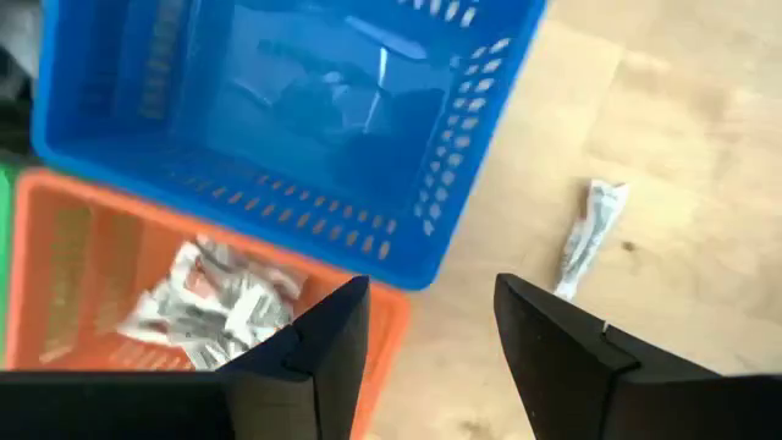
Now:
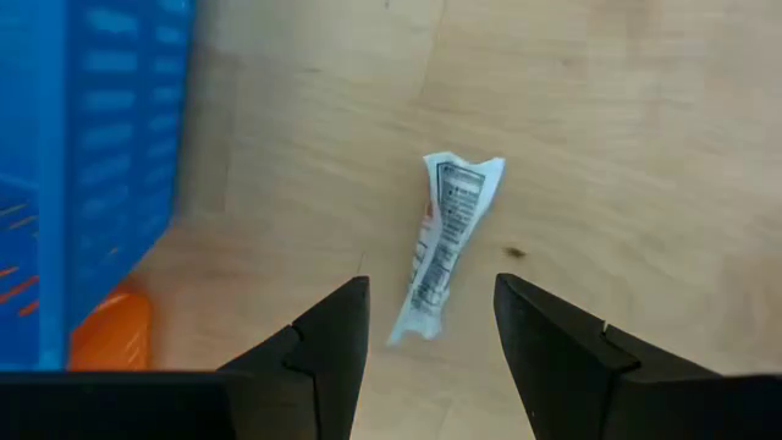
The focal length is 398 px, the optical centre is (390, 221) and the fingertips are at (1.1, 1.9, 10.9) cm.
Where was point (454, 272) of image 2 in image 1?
[594, 256]
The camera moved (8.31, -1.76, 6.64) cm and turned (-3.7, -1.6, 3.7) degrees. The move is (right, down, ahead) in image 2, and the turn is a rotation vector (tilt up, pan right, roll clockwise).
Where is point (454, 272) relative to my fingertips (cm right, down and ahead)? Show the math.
Same point in image 1: (594, 256)
Lens distortion: small
With the camera's turn undone = (594, 256) rotated by (3.7, 1.6, -3.7) degrees = (609, 217)
Shift in x = 609 - 454 = 155 px
Pixels from centre = 609 - 390 = 219 px
Depth = (focal length · move right - pixels from centre · move ahead) / shift = (398 · 8.31 - 219 · 6.64) / 155 = (3307.38 - 1454.16) / 155 = 1853.22 / 155 = 12.0 cm
Right of the camera = (x - centre x) · depth / focal length = (454 - 390) · 12.0 / 398 = 1.9 cm
Down from the camera = (y - centre y) · depth / focal length = (272 - 221) · 12.0 / 398 = 1.5 cm
Offset = (right, down, depth) - fingertips = (1.9, 1.5, 12.0) - (1.1, 1.9, 10.9) = (0.8, -0.4, 1.1) cm
Between the fingers? maybe
